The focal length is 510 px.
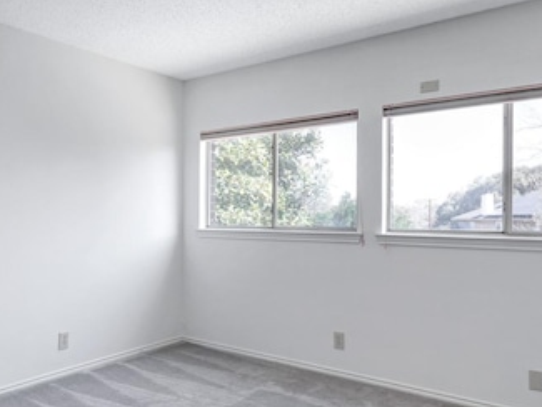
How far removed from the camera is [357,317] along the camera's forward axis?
3813 millimetres

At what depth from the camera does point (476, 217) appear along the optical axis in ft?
11.4

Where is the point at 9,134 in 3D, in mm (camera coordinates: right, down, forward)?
(-1773, -467, 3300)

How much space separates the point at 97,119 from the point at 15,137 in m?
0.75

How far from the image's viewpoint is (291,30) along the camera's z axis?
11.9 ft

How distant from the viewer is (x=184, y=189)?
4835 mm

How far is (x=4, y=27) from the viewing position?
327 cm

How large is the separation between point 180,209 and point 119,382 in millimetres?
1788

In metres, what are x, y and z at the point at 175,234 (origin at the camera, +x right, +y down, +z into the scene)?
(-0.91, 0.29, 4.75)

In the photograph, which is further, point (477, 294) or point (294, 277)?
point (294, 277)

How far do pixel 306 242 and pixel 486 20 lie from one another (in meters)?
1.90

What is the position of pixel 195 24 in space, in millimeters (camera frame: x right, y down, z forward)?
(-512, -1186, 3415)

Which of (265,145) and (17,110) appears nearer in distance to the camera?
(17,110)

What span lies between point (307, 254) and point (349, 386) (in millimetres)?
1004

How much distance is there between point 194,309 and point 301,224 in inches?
53.0

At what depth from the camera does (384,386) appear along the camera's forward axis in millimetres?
3669

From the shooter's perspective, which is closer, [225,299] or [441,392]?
[441,392]

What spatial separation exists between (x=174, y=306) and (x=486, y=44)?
3.23 metres

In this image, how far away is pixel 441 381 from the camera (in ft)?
11.4

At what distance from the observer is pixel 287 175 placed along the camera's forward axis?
4337 mm

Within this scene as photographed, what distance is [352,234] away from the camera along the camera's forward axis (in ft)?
12.6
